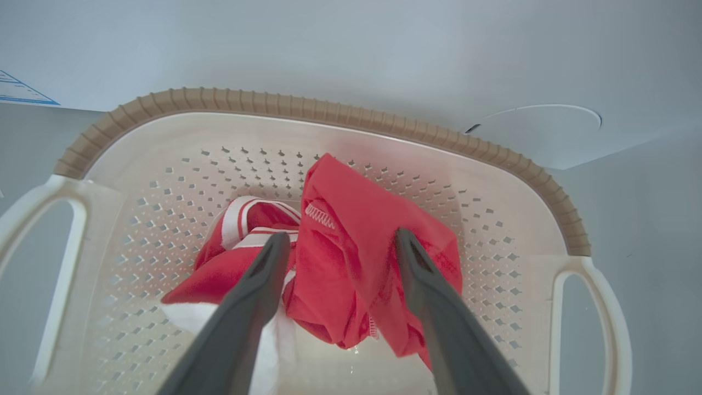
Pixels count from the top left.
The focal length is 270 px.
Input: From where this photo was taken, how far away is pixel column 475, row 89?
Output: 21.1 cm.
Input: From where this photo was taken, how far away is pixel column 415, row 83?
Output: 20.9 cm.
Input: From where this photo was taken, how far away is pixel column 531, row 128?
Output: 26.3 cm.
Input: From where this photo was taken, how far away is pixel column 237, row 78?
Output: 21.5 cm.
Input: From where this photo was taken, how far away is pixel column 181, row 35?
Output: 17.2 cm.
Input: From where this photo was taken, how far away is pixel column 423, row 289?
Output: 7.7 cm.
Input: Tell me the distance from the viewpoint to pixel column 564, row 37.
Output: 15.1 cm.
